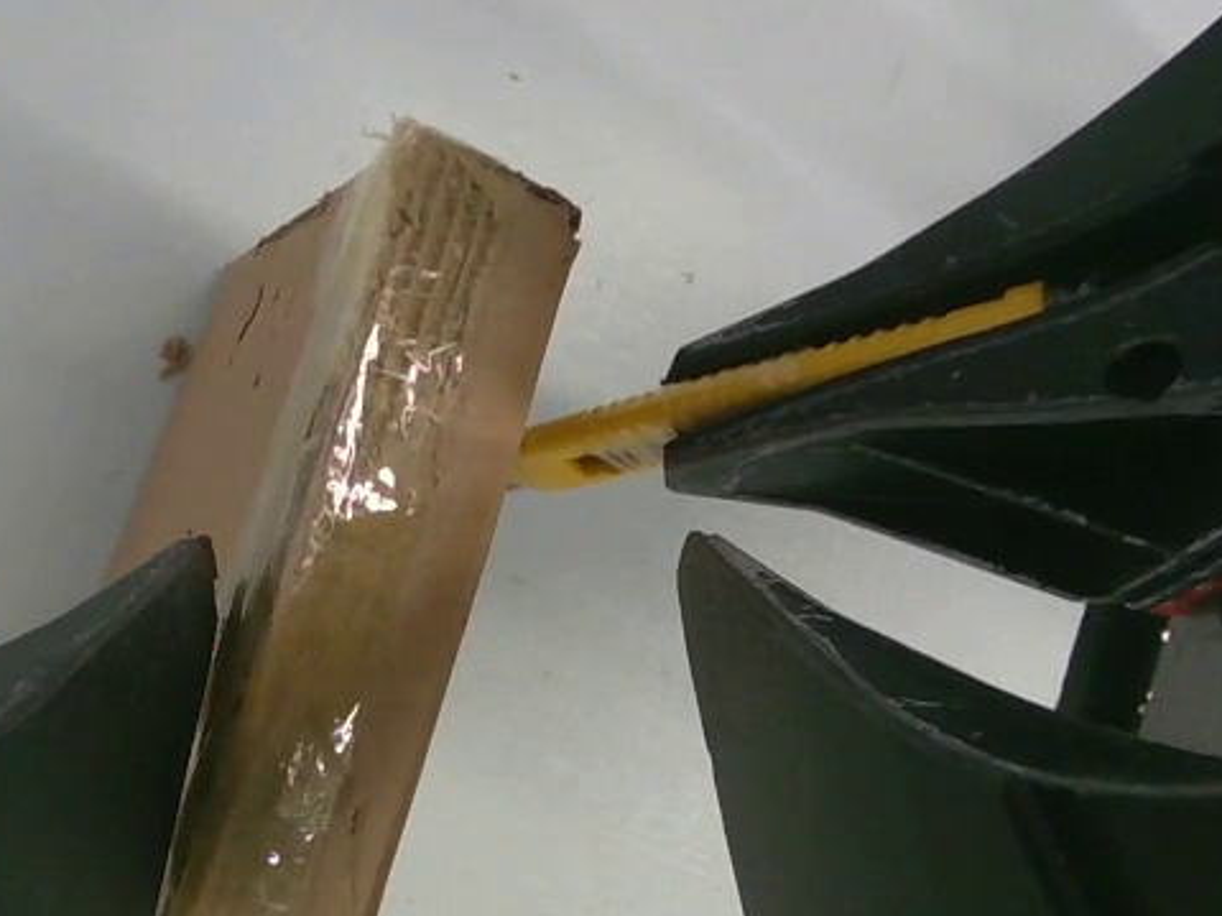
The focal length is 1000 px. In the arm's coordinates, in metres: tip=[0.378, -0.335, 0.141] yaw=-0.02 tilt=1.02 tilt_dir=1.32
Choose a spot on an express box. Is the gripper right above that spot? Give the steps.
Express box: at (406, 384)
Going straight down, the gripper lands at: (451, 532)
Error right in the picture ≈ -0.007 m
Error up in the picture ≈ 0.022 m
Picture right, in the arm's axes = (cos(yaw), sin(yaw)) = (cos(-0.02), sin(-0.02)) = (1.000, -0.020)
Picture up, in the arm's axes = (-sin(yaw), cos(yaw)) = (0.020, 1.000)
Move = error right · picture right + error up · picture up = -0.007 · (1.000, -0.020) + 0.022 · (0.020, 1.000) = (-0.007, 0.022) m
Goal = tip + move = (0.378, -0.335) + (-0.007, 0.022) = (0.371, -0.313) m
Distance to move = √((-0.007)² + 0.022²) = 0.023 m
Lined up (within 0.02 m)? 0.023 ≥ 0.02, so no
